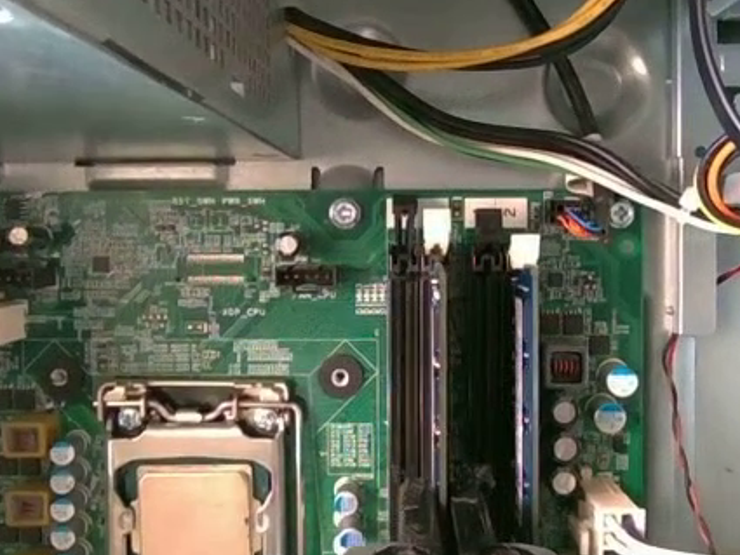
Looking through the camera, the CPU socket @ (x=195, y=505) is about 0.184 meters away.
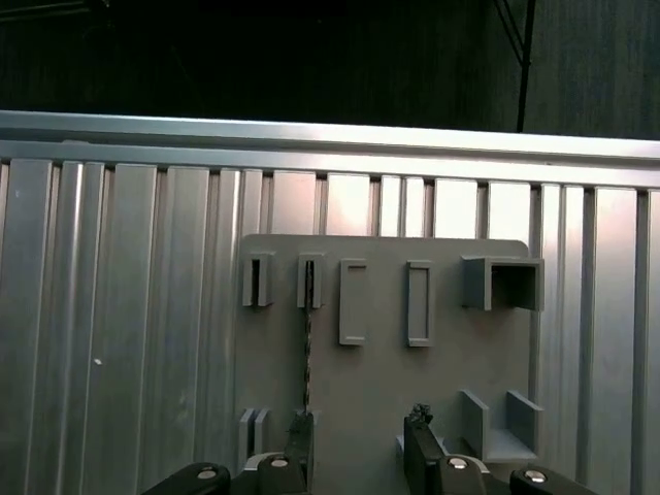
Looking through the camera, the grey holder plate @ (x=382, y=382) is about 0.290 meters away.
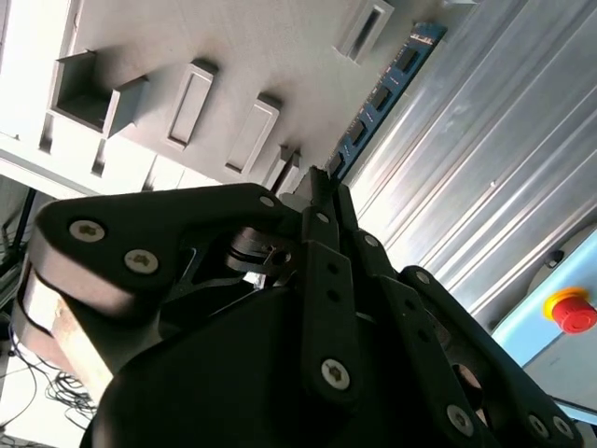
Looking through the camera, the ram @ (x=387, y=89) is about 0.156 meters away.
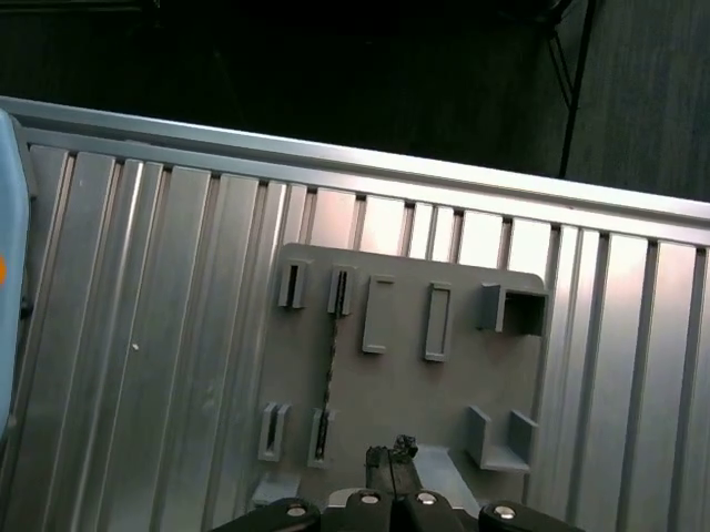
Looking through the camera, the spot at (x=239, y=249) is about 0.349 meters away.
